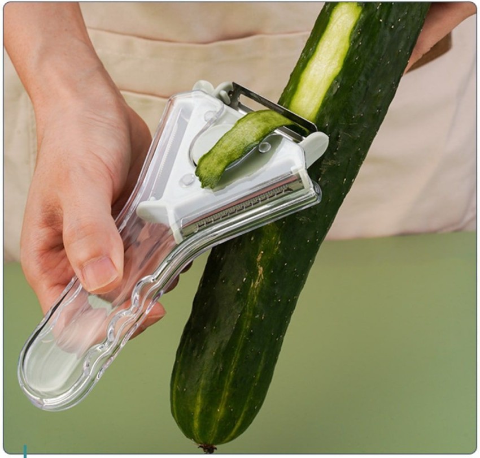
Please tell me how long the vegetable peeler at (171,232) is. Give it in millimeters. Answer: 173 mm
